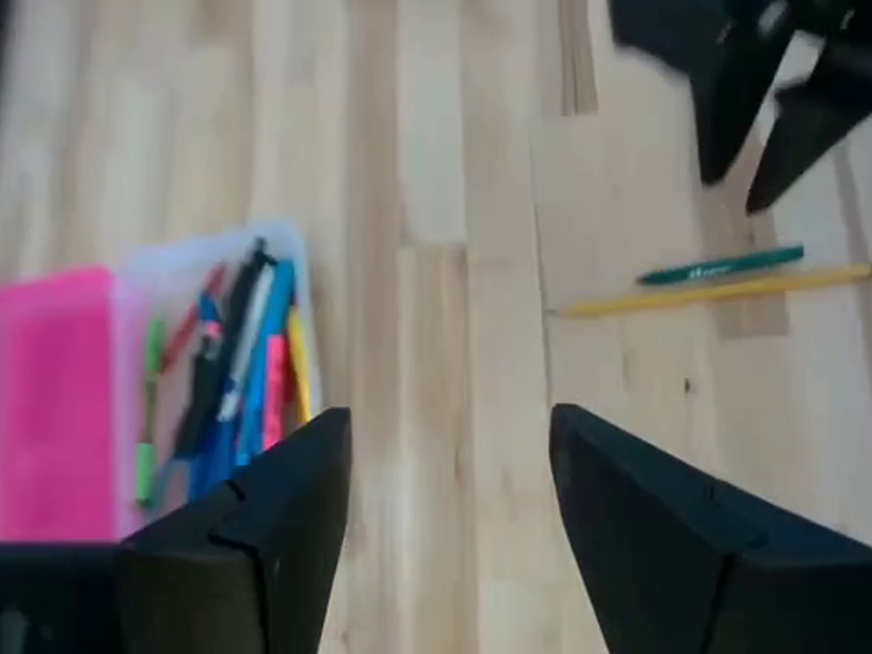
If the yellow pencil at (862, 271) were pushed directly away from the centre of the photo, which way would it move in the image, right or left? right
Is the green pen at (782, 255) less or more of a hazard to an arm working on the right side of the view than to one on the left? more
